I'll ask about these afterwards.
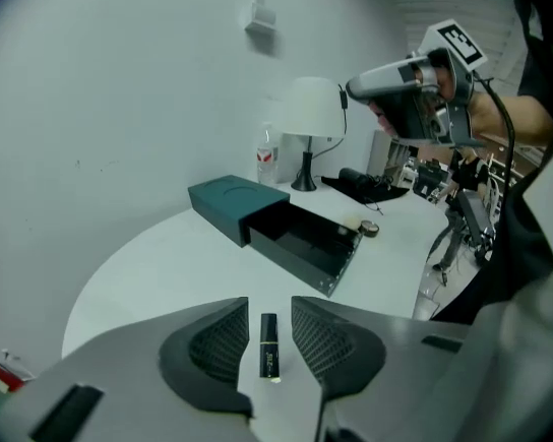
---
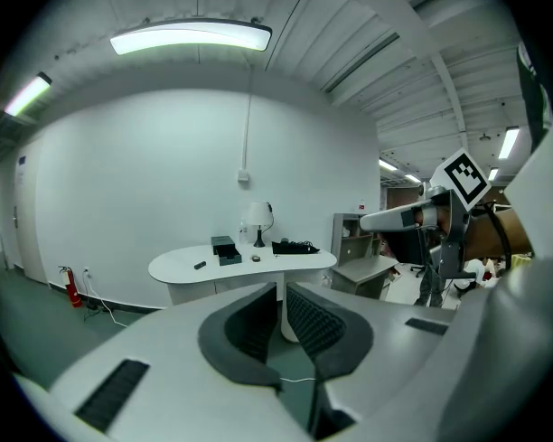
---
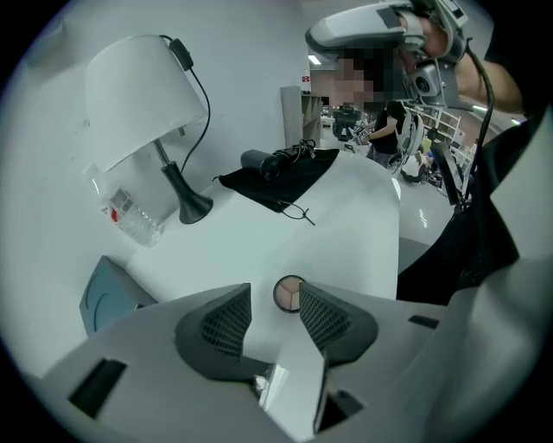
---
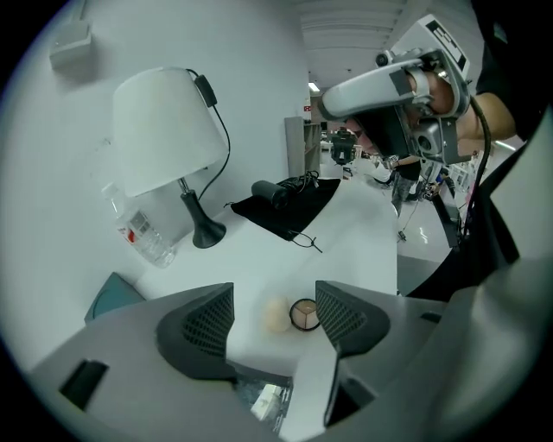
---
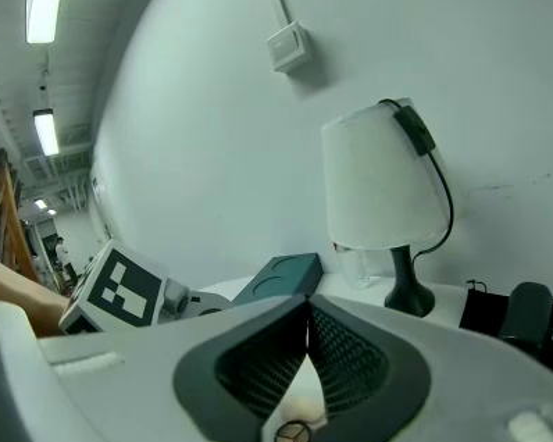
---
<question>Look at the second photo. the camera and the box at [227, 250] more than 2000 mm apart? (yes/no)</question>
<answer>No</answer>
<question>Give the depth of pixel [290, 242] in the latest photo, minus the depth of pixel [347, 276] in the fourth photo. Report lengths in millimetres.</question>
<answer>412 mm</answer>
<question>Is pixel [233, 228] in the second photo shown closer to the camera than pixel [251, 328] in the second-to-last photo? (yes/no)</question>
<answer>No</answer>
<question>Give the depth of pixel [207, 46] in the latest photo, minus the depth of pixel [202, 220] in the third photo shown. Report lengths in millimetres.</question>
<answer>266 mm</answer>
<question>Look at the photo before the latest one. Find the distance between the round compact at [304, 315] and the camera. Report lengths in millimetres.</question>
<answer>168 mm</answer>
